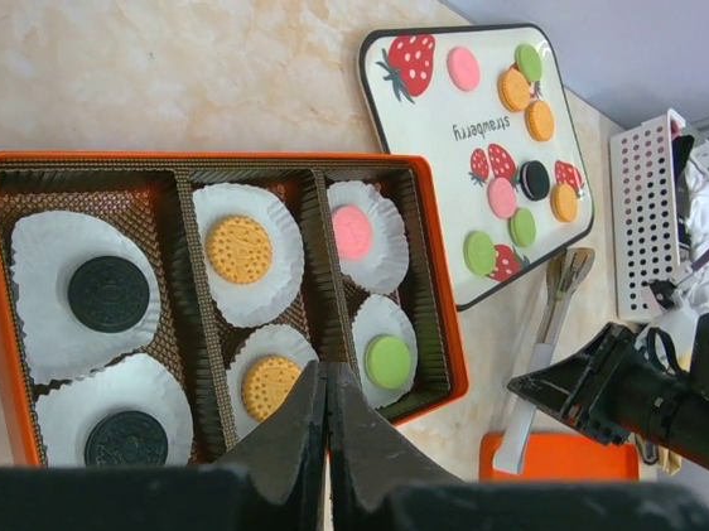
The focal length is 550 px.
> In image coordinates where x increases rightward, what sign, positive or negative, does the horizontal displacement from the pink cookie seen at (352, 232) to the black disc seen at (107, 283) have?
negative
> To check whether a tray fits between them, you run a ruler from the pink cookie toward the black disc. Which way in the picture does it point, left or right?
left
